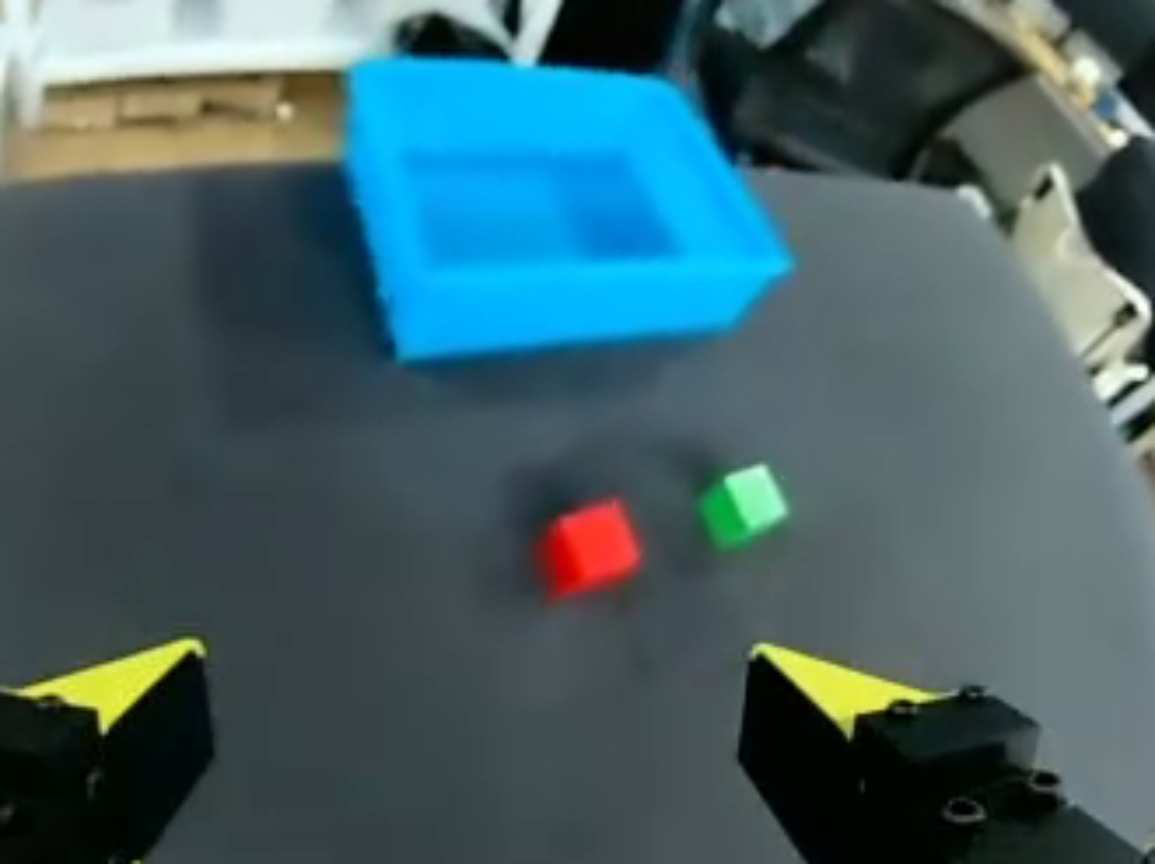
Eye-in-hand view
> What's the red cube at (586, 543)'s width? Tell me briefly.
The red cube at (586, 543): about 4.7 centimeters.
